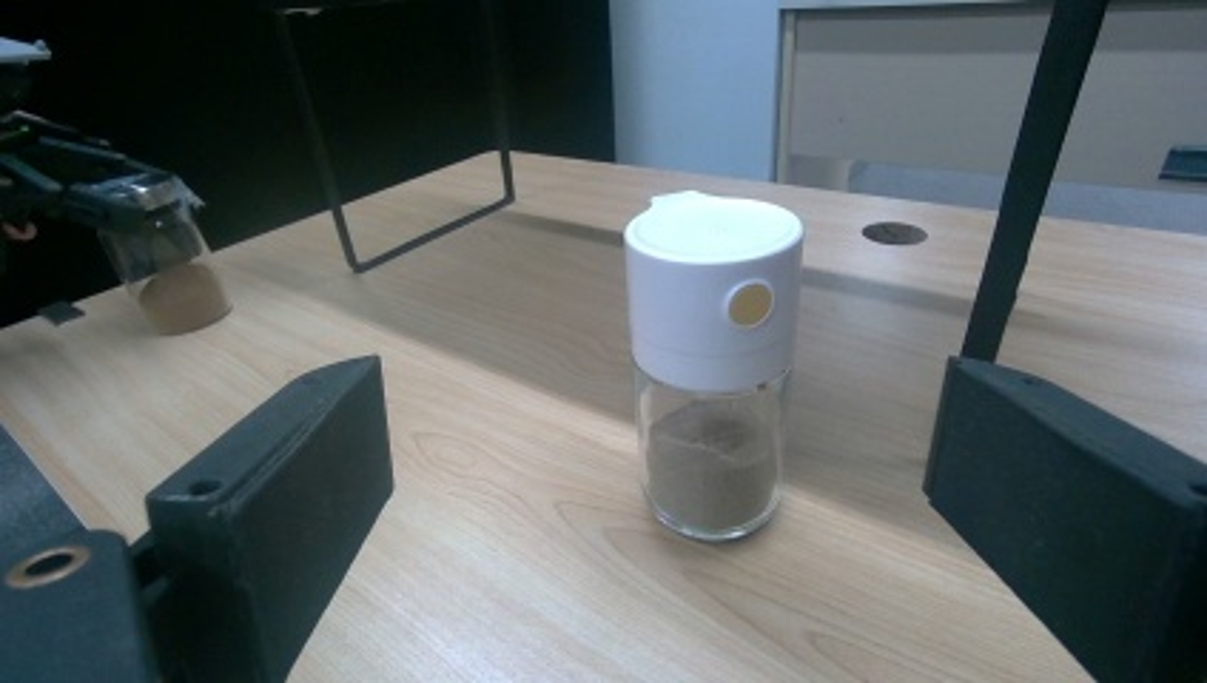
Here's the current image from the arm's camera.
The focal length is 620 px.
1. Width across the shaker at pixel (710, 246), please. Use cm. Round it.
6 cm
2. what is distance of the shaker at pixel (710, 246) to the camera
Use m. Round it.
0.21 m
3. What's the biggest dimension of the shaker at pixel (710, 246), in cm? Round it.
14 cm
